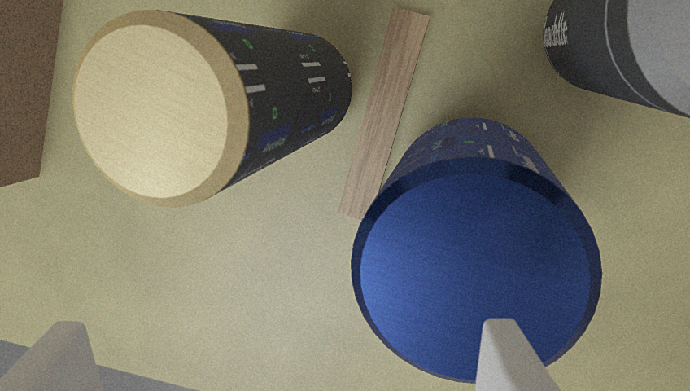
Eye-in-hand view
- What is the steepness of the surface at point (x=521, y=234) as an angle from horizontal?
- Around 0°
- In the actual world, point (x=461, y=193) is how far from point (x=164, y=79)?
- Around 8.6 cm
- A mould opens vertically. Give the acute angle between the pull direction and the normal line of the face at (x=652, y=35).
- Around 45°
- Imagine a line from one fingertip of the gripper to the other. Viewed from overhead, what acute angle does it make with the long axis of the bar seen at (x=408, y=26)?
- Around 75°
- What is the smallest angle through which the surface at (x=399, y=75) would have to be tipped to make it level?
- Around 0°
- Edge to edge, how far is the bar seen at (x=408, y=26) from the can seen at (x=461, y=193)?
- Around 0.6 cm
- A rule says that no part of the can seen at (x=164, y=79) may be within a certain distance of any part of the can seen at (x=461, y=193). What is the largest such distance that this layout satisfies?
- Around 3.5 cm
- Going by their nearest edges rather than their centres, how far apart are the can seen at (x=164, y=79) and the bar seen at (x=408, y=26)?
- Around 0.8 cm
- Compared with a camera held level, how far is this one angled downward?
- Around 70°
